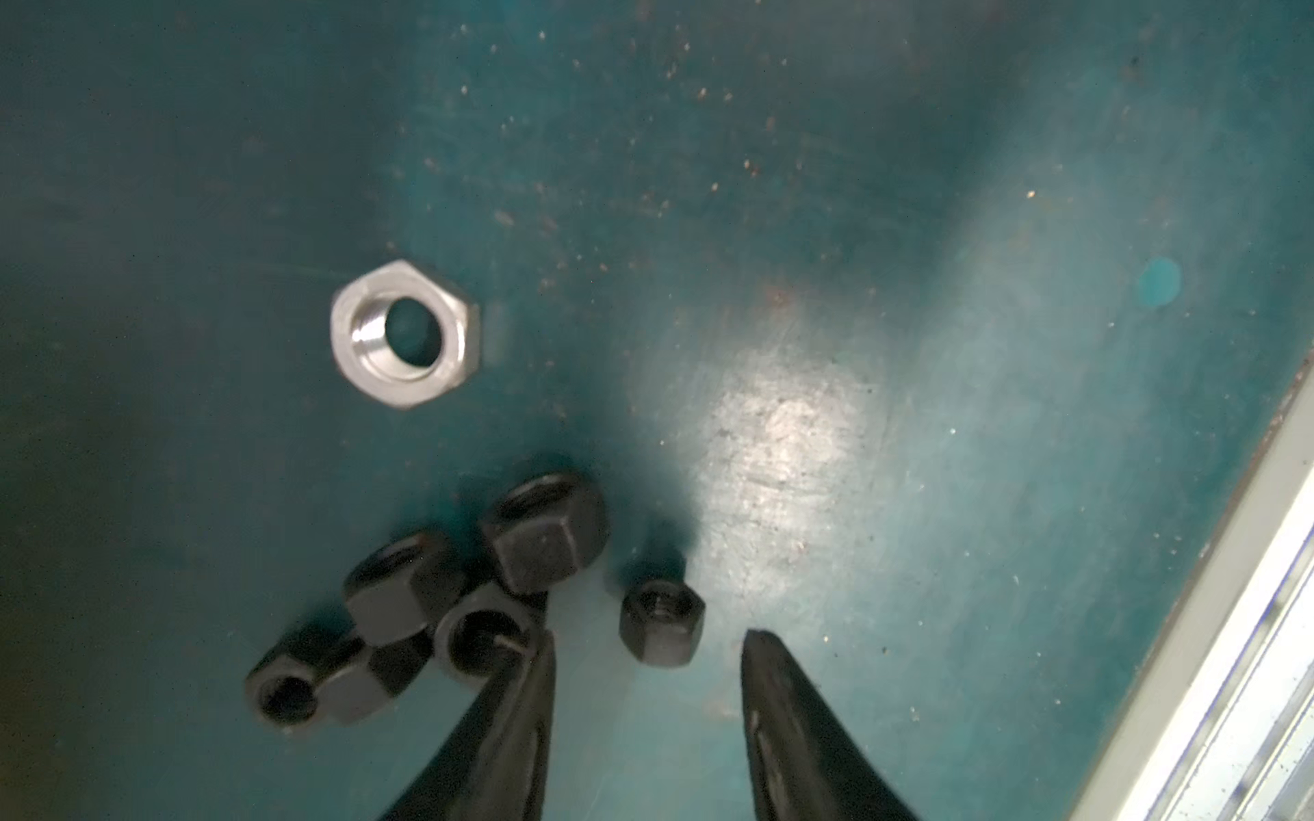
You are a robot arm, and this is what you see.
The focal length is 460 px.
the single small black nut, width
[mm] 19 millimeters.
How far off is the single small black nut located at (660, 623) from the teal desktop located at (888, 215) (mm)? 96 millimeters.
From where this photo was taken, how far away is the teal desktop (mm)? 99 millimeters.
How far is the single small black nut from me, looking through this camera (mm)? 100 millimeters.
